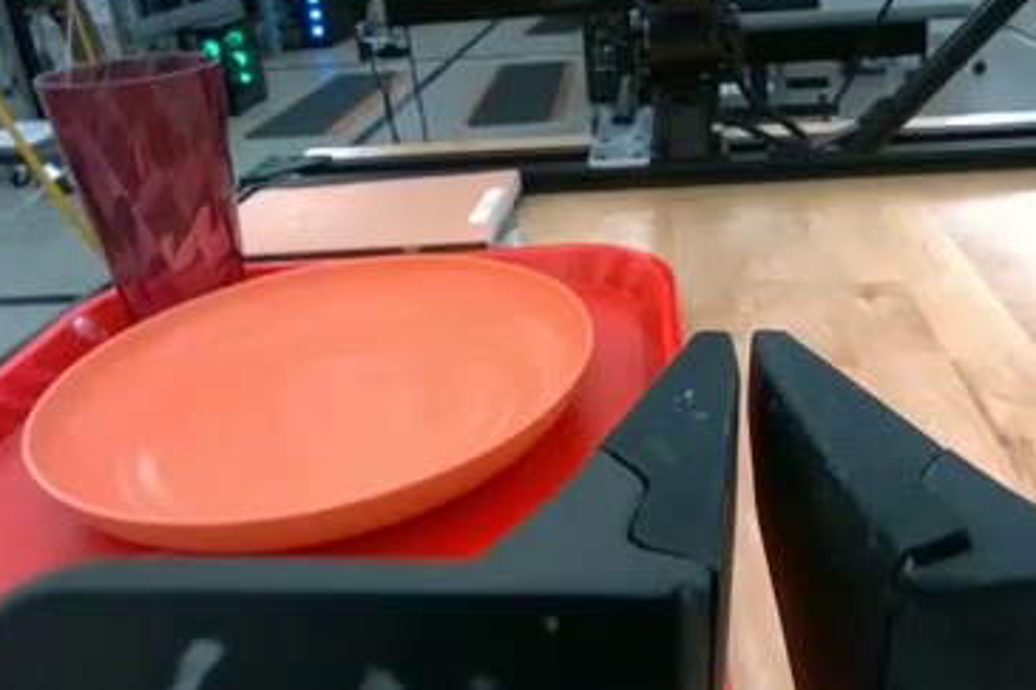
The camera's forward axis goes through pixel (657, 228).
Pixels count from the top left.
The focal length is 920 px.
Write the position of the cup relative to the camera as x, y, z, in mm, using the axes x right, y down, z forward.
(-266, -60, 465)
